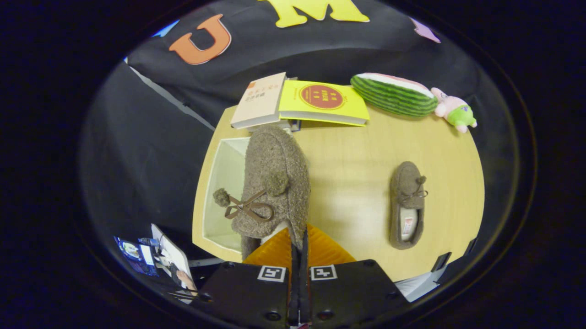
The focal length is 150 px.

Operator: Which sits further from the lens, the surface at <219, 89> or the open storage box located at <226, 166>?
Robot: surface at <219, 89>
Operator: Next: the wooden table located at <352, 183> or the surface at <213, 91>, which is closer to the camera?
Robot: wooden table located at <352, 183>
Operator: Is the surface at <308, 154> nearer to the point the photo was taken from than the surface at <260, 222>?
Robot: no
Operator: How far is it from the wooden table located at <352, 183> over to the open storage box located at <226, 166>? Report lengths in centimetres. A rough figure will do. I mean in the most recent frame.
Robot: 32
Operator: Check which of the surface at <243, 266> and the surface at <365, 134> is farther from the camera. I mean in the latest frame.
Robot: surface at <365, 134>
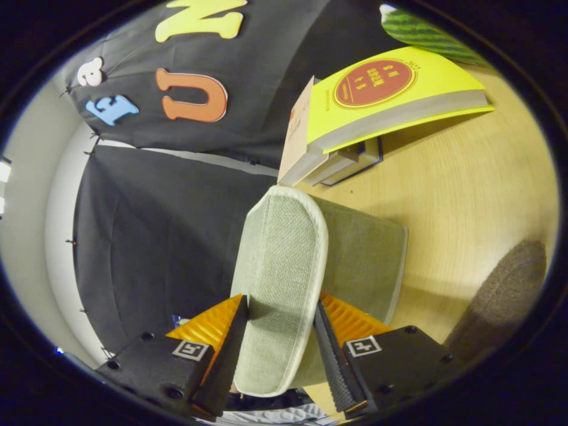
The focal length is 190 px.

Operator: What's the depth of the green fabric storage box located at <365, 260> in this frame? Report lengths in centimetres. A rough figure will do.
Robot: 15
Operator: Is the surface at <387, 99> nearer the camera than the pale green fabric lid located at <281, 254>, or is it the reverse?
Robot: pale green fabric lid located at <281, 254>
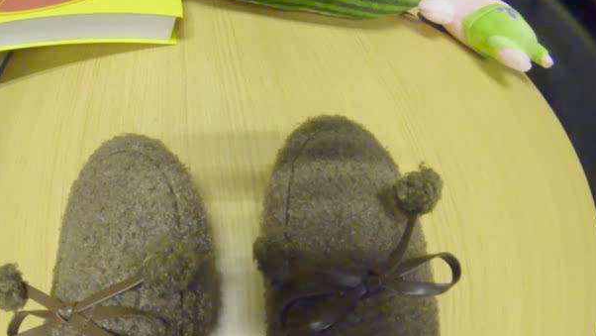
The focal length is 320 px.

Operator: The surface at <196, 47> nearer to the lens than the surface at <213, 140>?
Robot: no
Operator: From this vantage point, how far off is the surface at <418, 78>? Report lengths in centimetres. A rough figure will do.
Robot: 30
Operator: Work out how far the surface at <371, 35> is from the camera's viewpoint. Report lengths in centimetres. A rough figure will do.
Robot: 33
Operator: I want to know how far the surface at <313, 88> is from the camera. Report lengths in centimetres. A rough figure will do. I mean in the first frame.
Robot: 40
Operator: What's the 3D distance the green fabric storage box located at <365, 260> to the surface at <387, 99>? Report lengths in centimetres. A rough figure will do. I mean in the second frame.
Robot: 19
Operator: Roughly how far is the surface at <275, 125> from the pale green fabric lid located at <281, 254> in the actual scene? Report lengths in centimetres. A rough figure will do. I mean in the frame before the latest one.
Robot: 66
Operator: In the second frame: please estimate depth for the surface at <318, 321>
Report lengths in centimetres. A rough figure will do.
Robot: 9
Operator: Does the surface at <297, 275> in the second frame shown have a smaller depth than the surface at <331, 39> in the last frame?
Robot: yes
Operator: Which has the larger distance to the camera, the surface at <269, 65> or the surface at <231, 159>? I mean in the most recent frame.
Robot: surface at <269, 65>
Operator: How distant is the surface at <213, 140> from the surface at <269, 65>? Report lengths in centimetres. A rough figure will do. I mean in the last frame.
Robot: 11
